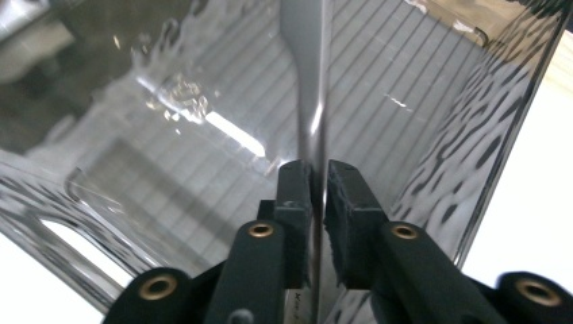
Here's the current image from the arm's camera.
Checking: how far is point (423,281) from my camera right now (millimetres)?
About 53 millimetres.
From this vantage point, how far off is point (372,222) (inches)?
Roughly 2.9 inches.
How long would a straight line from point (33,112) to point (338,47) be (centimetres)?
Looks like 18.6 centimetres.
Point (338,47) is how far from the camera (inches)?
It's about 7.8 inches away.
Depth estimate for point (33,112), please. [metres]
Estimated at 0.162 metres.
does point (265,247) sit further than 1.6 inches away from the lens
yes
